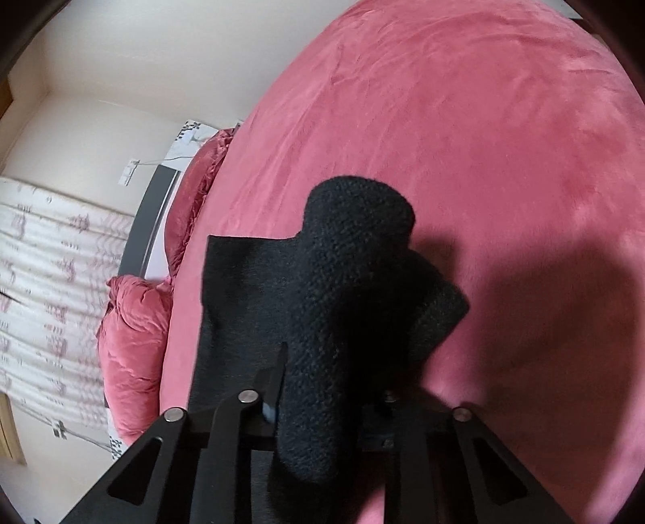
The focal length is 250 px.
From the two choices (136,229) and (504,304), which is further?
(136,229)

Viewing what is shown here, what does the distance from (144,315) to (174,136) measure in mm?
1750

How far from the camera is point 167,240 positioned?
1.10 meters

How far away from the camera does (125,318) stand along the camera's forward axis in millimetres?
852

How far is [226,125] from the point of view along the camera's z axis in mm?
1872

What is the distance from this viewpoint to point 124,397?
2.464ft

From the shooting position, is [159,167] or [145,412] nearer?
[145,412]

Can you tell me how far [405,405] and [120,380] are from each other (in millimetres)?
1203

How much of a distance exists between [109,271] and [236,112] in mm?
1655

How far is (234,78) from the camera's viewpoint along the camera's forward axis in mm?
1324

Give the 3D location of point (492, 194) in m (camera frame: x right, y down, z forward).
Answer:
(0.063, -0.032, 0.070)

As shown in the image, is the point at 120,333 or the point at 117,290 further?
the point at 117,290

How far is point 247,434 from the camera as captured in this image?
0.06m

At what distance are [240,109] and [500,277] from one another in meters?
2.29

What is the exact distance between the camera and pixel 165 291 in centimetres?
99.4

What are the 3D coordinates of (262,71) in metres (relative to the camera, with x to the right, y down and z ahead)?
(-0.414, -1.512, 1.276)

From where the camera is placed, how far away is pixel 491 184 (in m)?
0.07

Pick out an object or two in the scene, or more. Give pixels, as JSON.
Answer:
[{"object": "black pants", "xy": [351, 290]}]
